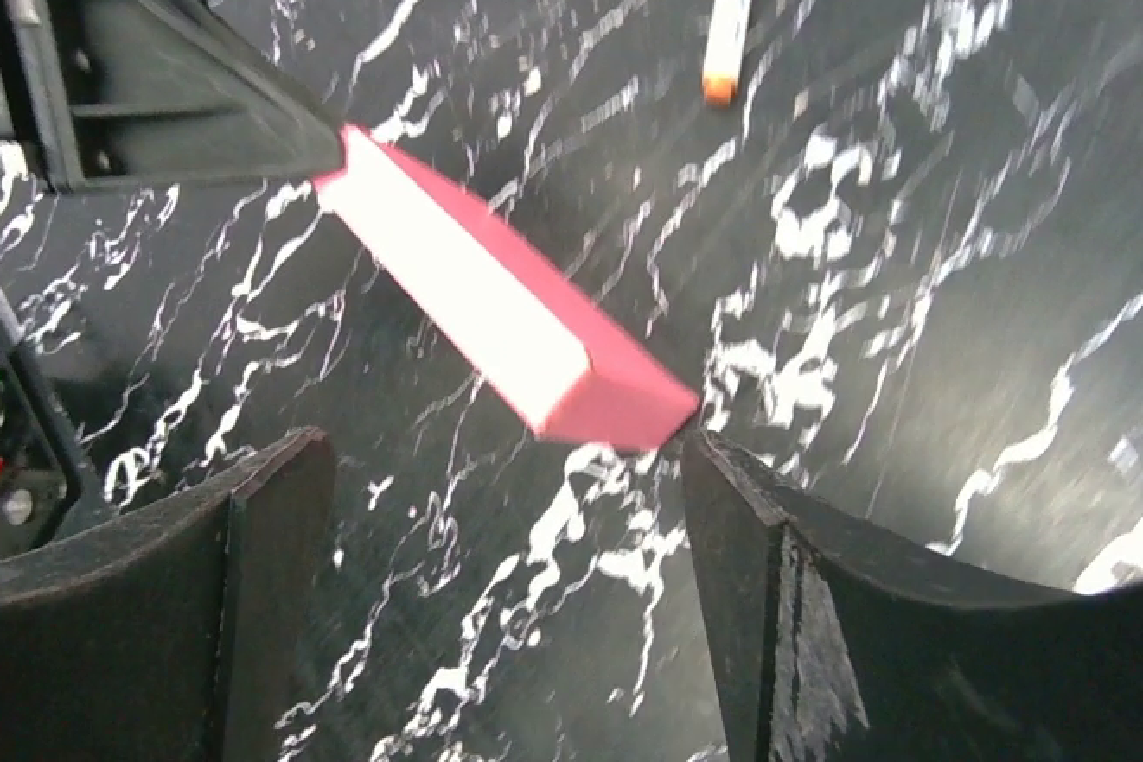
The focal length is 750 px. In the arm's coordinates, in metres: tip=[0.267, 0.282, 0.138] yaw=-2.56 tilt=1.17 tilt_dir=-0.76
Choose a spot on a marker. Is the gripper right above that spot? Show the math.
Marker: pixel (727, 40)
Spot straight below the gripper: (690, 481)
Error right in the image ≈ 0.027 m
Error up in the image ≈ 0.154 m
Image right, in the arm's axes = (cos(yaw), sin(yaw)) = (cos(-2.56), sin(-2.56)) = (-0.836, -0.549)
Image up, in the arm's axes = (-sin(yaw), cos(yaw)) = (0.549, -0.836)
Move = error right * image right + error up * image up = 0.027 * (-0.836, -0.549) + 0.154 * (0.549, -0.836) = (0.062, -0.144) m
New position = tip + move = (0.267, 0.282) + (0.062, -0.144) = (0.329, 0.138) m
Distance to move = sqrt(0.062^2 + (-0.144)^2) = 0.157 m
Lined up (within 0.02 m)? 0.157 >= 0.02, so no
